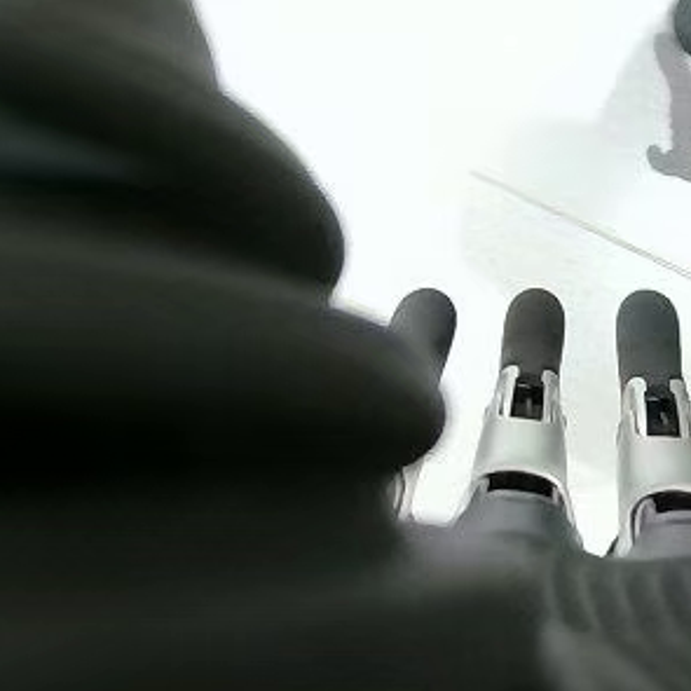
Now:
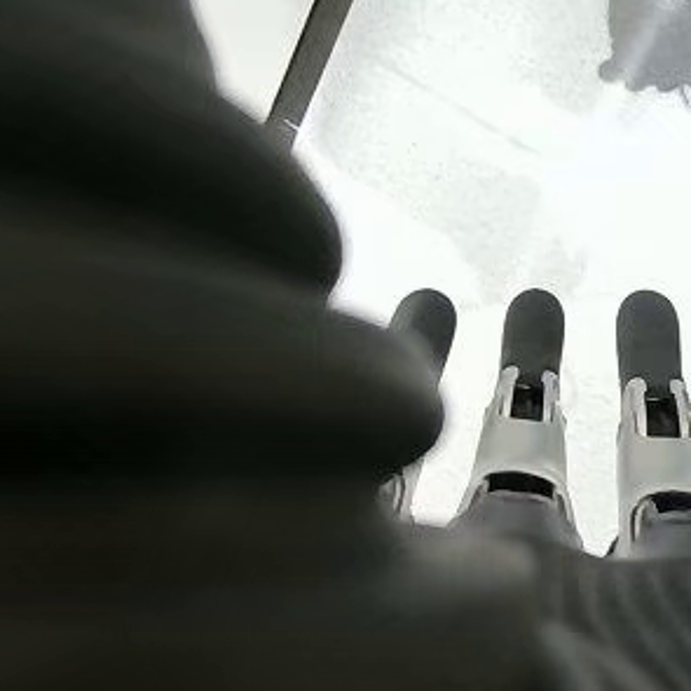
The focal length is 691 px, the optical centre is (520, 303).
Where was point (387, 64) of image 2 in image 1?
[218, 38]
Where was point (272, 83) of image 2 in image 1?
hidden
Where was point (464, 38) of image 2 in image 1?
[285, 3]
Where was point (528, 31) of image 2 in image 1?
out of view
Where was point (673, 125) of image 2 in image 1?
[487, 63]
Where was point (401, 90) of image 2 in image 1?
[233, 62]
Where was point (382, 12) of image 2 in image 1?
out of view
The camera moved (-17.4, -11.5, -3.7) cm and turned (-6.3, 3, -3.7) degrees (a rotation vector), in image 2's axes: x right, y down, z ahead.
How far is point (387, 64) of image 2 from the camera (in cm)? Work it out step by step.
In image 1: (218, 38)
Lens distortion: small
Corrected for the turn = (218, 38) rotated by (6.3, -3, 3.7) degrees = (178, -84)
Parallax in x = 178 - 387 = -209 px
Pixels from centre = 178 - 520 = -342 px
Depth = (focal length * move right - pixels from centre * move ahead) / parallax = (691 * (-17.4) - (-342) * (-3.7)) / (-209) = (-12023.4 - 1265.4) / (-209) = -13288.8 / (-209) = 63.6 cm
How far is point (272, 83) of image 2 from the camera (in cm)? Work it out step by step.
In image 1: hidden, so can't triangulate
Depth by eye ≈ 55.6 cm
